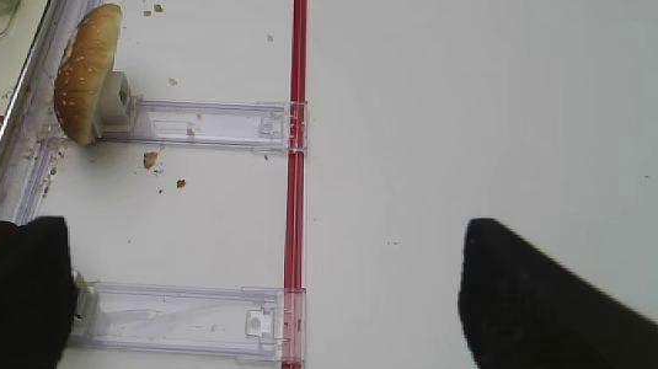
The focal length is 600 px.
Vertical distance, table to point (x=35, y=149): 0.0 centimetres
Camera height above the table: 34.0 centimetres
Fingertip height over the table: 22.5 centimetres
